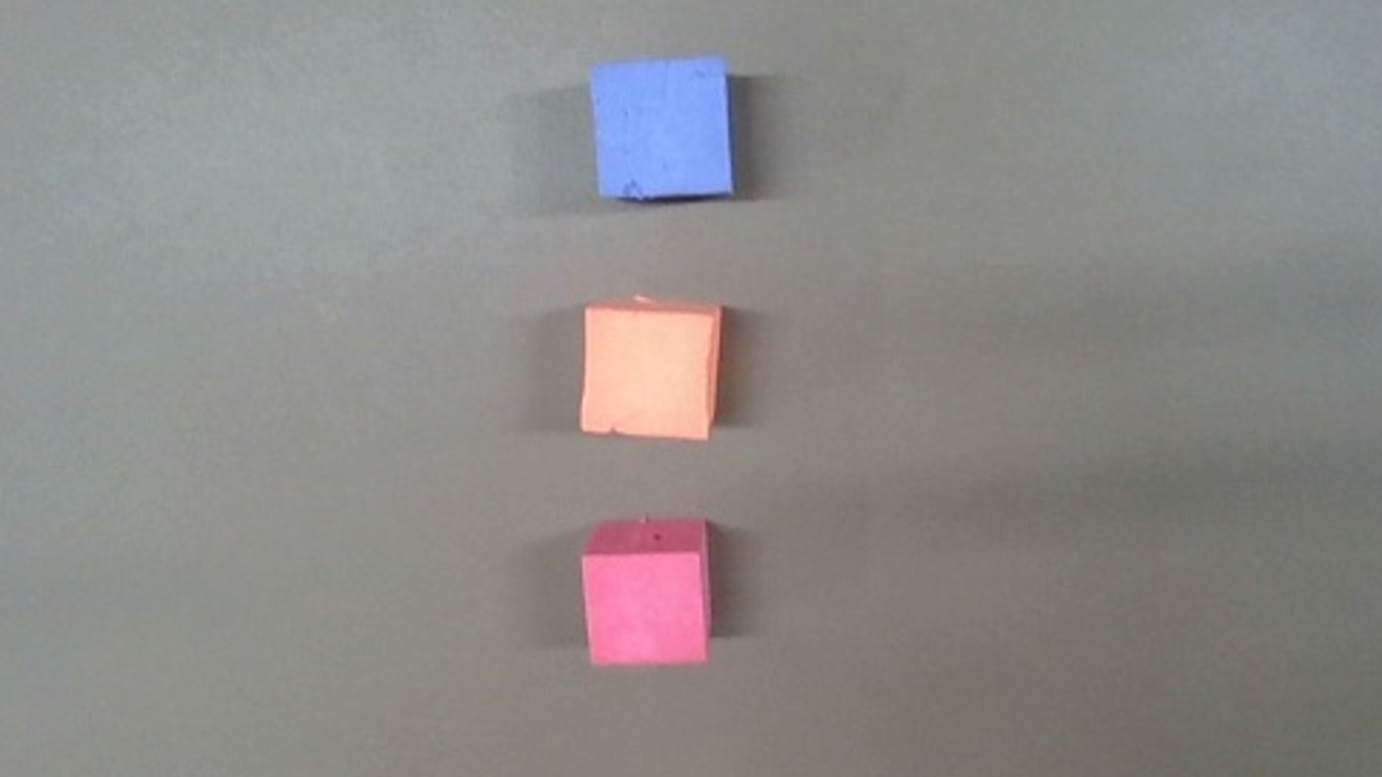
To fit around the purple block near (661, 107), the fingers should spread 6 centimeters.
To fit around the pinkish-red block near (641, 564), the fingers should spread 6 centimeters.
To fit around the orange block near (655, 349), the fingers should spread 6 centimeters.
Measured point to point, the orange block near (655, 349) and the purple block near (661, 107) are 11 centimeters apart.
